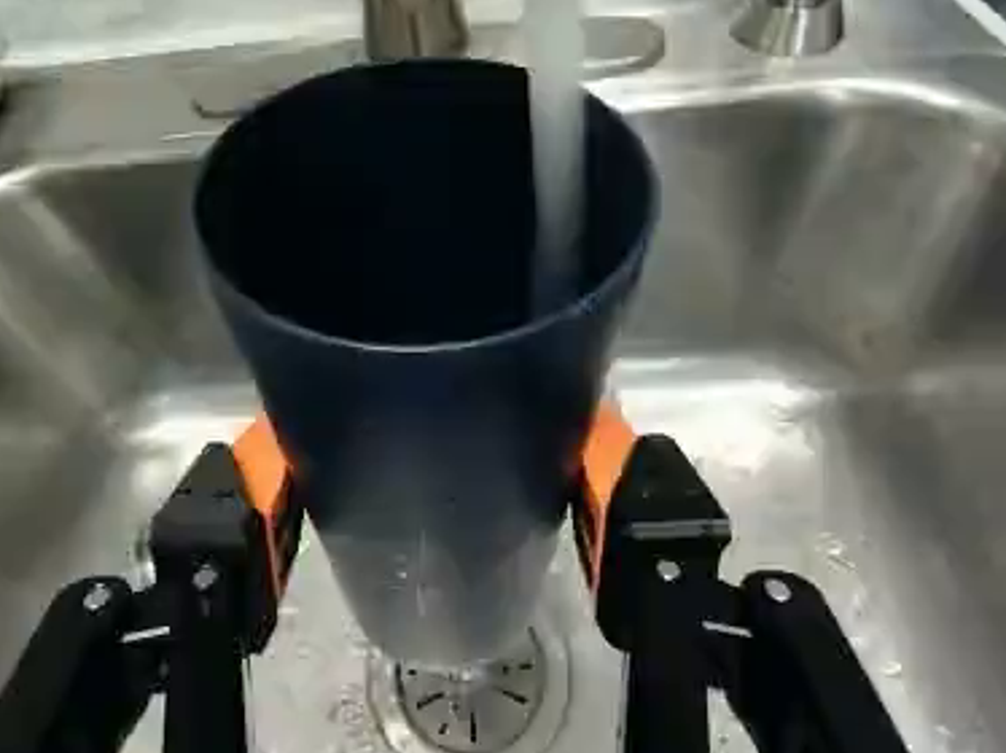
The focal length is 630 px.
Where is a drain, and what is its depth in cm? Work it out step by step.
Location: (469, 730)
Opposite edges: (383, 730), (566, 700)
Apparent size = √((566 - 383)² + (730 - 700)²) = 185 px
Physical size ≈ 9.7 cm
Distance from the camera = focal length · physical size / apparent size = 630 · 9.7 / 185 = 33.0 cm
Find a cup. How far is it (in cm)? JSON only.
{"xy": [367, 211], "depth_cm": 15.4}
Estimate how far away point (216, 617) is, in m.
0.114
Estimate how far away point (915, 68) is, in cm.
27.3
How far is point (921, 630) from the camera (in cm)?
30.0
